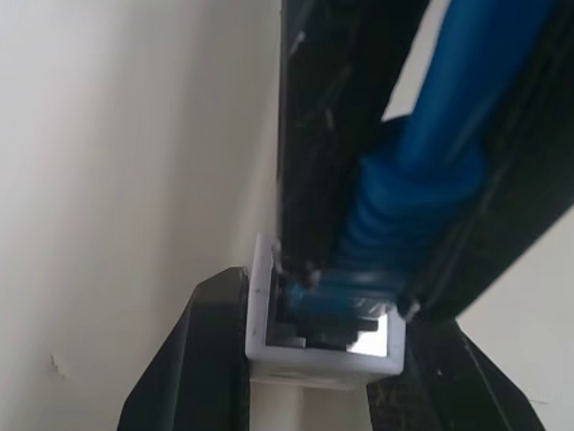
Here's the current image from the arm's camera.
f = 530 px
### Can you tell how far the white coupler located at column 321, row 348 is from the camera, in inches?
2.9

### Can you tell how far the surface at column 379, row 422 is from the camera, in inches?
3.2

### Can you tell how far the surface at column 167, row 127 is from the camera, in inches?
4.8

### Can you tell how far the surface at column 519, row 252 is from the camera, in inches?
2.2

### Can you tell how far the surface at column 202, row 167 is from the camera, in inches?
4.7

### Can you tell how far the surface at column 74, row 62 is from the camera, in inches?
5.0

